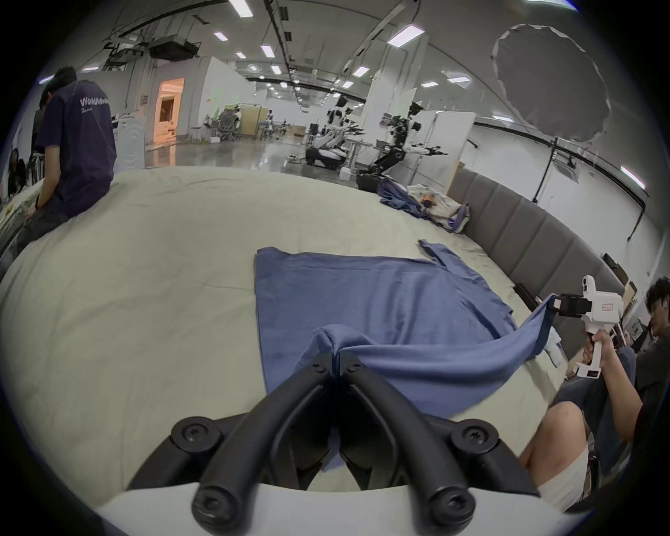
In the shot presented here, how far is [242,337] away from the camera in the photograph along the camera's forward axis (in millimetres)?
212

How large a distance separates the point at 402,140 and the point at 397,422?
2788mm

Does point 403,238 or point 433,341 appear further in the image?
point 403,238

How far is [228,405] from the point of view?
0.480ft

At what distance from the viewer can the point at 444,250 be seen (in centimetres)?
57.4

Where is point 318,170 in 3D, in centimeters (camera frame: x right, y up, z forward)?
(-31.8, 187.3, 346.9)

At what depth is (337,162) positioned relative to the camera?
3.62 metres

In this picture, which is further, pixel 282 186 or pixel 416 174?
pixel 416 174

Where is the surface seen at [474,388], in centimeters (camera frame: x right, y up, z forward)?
(18.8, -16.2, 19.2)

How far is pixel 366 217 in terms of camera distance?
658 millimetres

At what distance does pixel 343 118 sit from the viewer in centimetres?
315.7

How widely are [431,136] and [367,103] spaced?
321.7cm

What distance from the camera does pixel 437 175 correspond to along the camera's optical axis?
2525 mm

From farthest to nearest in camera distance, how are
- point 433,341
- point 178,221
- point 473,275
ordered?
point 473,275 → point 178,221 → point 433,341

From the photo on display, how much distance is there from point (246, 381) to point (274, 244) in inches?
10.67

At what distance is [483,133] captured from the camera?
5499 millimetres

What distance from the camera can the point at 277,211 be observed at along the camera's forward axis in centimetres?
50.7

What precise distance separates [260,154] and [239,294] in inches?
188.09

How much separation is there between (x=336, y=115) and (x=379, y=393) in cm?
417.2

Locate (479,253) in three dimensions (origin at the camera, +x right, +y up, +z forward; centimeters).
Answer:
(66.0, 7.2, 75.3)

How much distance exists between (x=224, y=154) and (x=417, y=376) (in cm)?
480.4

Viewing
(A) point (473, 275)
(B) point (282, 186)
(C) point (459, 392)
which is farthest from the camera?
(B) point (282, 186)

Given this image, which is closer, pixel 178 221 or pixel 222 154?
pixel 178 221
